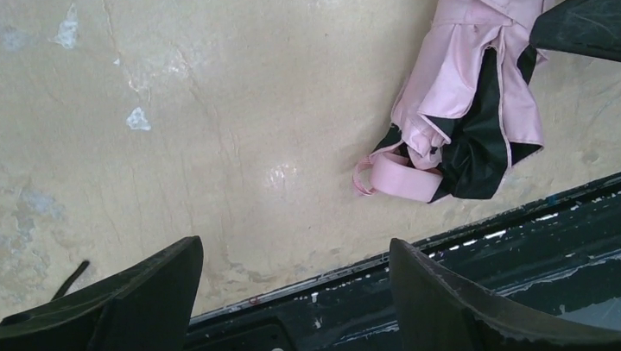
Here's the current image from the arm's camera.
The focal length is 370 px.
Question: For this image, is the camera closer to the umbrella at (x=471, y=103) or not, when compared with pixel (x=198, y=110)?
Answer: Yes

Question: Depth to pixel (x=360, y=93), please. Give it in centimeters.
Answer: About 27 centimeters

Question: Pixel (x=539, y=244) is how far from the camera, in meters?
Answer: About 0.32 meters

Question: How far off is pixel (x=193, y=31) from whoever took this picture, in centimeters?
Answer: About 25 centimeters

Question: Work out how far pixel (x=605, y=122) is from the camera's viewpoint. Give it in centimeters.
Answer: About 29 centimeters

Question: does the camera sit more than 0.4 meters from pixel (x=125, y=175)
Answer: No

